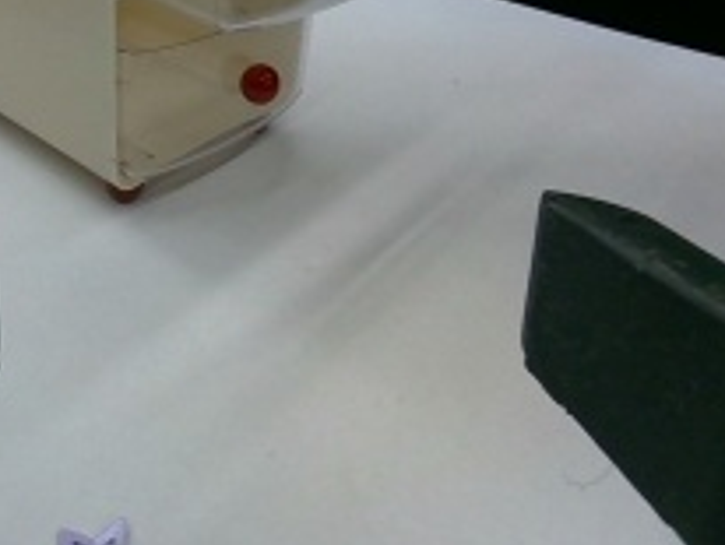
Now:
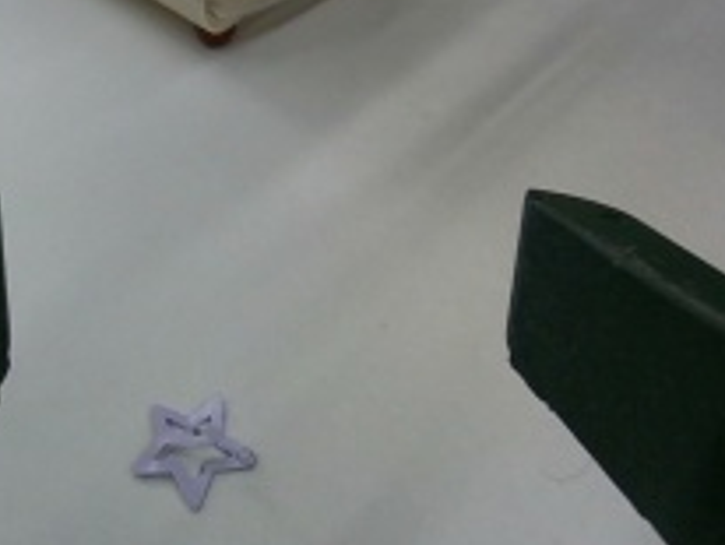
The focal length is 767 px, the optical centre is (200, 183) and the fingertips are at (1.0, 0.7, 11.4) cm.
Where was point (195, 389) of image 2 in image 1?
[100, 514]
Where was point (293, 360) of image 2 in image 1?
[191, 485]
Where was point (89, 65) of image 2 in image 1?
[7, 214]
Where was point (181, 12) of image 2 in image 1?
[95, 171]
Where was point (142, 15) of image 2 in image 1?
[58, 173]
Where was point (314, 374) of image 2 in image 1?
[210, 498]
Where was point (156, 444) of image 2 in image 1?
out of view
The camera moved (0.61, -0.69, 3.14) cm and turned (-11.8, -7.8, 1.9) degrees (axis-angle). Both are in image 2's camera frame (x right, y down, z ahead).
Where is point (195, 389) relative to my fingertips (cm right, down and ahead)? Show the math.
Same point in image 1: (100, 514)
Lens distortion: small
Without the rotation = (100, 514) rotated by (11.8, 7.8, -1.9) degrees = (216, 339)
Disparity in y = 339 - 389 = -50 px
Pixels from centre = 339 - 183 = 156 px
Depth = (focal length * move down - pixels from centre * move ahead) / disparity = (767 * (-0.69) - 156 * 3.14) / (-50) = (-529.23 - 489.84) / (-50) = -1019.07 / (-50) = 20.4 cm
Right of the camera = (x - centre x) * depth / focal length = (195 - 200) * 20.4 / 767 = -0.1 cm
Down from the camera = (y - centre y) * depth / focal length = (389 - 183) * 20.4 / 767 = 5.5 cm
Offset = (right, down, depth) - fingertips = (-0.1, 5.5, 20.4) - (1.0, 0.7, 11.4) = (-1.1, 4.8, 9.0) cm
Between the fingers? no
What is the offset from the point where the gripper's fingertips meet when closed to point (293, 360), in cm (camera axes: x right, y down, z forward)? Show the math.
Same point in image 1: (191, 485)
Lens distortion: small
Without the rotation = (191, 485) rotated by (11.8, 7.8, -1.9) degrees = (301, 314)
Disparity in y = 314 - 360 = -46 px
Pixels from centre = 314 - 183 = 131 px
Depth = (focal length * move down - pixels from centre * move ahead) / disparity = (767 * (-0.69) - 131 * 3.14) / (-46) = (-529.23 - 411.34) / (-46) = -940.57 / (-46) = 20.4 cm
Right of the camera = (x - centre x) * depth / focal length = (293 - 200) * 20.4 / 767 = 2.5 cm
Down from the camera = (y - centre y) * depth / focal length = (360 - 183) * 20.4 / 767 = 4.7 cm
Offset = (right, down, depth) - fingertips = (2.5, 4.7, 20.4) - (1.0, 0.7, 11.4) = (1.5, 4.0, 9.0) cm
Between the fingers? no
